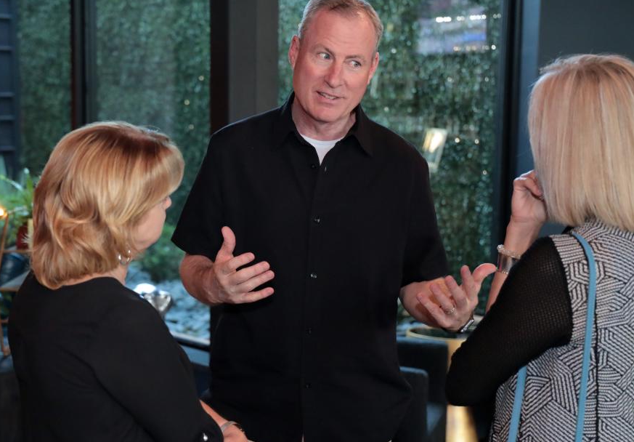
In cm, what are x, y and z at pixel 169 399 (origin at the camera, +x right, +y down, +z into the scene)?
(-27, 33, 157)

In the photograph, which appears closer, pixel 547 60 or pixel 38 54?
pixel 547 60

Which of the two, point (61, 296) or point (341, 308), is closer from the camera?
point (61, 296)

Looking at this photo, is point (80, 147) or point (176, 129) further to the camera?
point (176, 129)

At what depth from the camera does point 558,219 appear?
5.44ft

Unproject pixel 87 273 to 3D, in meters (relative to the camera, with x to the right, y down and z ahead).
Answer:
(-0.43, 0.10, 1.58)

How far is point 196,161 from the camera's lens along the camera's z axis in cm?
424

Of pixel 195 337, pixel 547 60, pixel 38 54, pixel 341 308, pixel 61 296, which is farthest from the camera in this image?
pixel 38 54

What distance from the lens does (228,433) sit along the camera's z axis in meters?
1.79

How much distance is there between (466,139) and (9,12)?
135 inches

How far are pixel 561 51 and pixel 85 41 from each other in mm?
2735

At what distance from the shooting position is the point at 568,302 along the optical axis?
61.2 inches

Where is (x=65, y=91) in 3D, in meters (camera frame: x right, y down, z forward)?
(-1.57, -0.81, 5.27)

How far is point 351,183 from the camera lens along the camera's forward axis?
2.23 m

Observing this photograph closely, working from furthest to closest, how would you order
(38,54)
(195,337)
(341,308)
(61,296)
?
(38,54), (195,337), (341,308), (61,296)

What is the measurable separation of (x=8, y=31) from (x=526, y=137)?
3.76 meters

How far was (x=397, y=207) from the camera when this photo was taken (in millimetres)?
2245

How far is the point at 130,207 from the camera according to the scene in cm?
160

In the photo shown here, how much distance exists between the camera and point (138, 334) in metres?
1.54

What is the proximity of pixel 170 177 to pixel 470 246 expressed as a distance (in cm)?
281

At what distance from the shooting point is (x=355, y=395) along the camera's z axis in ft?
7.16

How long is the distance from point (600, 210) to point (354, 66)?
0.85m

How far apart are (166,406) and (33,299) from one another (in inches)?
12.6
